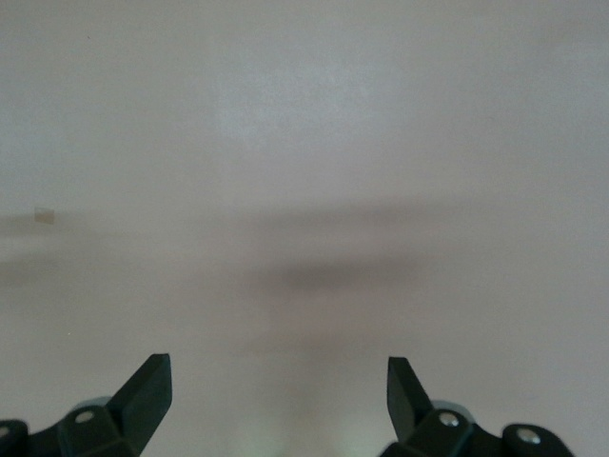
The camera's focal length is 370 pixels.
Q: For this image, determine the depth of point (290, 134). Answer in metres. Format: JSON
A: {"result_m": 0.516}
Q: how far away is point (366, 288) from point (431, 423)
Answer in metres. Format: JSON
A: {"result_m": 0.460}
Q: What's the range from the camera to point (101, 48) in metres? Format: JSON
A: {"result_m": 0.501}
Q: What's the distance from my viewpoint to point (366, 288) in metres? Format: JSON
A: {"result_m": 0.559}
Q: Work out how far point (536, 212) is from the camera's viewpoint. Answer in metres. Format: JSON
A: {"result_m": 0.528}
Q: Depth reading at point (506, 57) in metres? Format: JSON
A: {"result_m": 0.487}
Q: Estimate the real-world distance between point (354, 391) and point (536, 212). Answer in metres. Format: JSON
A: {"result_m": 0.389}
